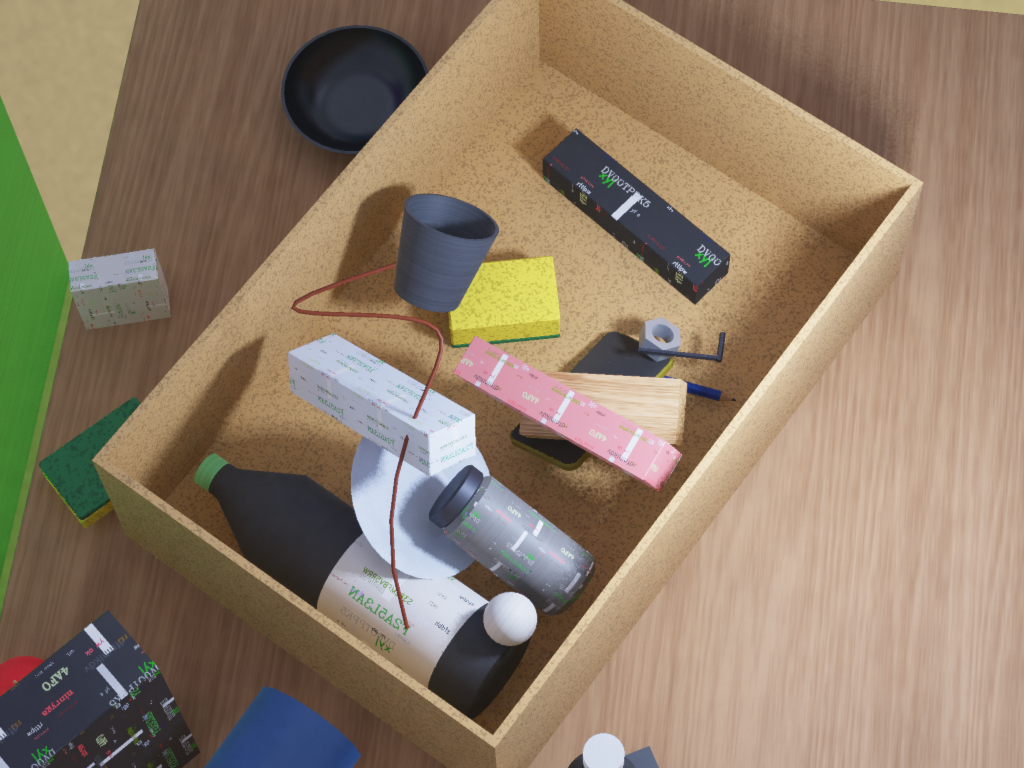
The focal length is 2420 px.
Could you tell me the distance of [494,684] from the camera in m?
1.983

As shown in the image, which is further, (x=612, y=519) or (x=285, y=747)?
(x=612, y=519)

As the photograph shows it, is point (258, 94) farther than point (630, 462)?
Yes

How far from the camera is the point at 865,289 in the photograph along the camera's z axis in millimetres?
2075

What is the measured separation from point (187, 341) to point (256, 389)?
0.273 feet

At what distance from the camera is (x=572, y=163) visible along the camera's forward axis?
218.2 centimetres

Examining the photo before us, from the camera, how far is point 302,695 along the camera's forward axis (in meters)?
2.024

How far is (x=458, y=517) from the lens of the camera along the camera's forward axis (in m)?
1.961

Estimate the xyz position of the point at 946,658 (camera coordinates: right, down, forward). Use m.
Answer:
(0.363, 0.230, 2.027)

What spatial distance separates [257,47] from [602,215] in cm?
37.9

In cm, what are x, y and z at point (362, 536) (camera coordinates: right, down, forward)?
(-12.3, 12.5, 198.9)

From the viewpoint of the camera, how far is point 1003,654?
202.7cm

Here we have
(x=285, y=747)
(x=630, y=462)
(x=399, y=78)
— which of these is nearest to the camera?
(x=285, y=747)

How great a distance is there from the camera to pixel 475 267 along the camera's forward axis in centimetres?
207.2

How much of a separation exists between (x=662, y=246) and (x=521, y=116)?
204 millimetres

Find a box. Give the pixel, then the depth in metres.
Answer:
(568, 413), 1.971 metres

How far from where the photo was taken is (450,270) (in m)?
2.057

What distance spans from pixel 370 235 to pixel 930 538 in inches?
21.94
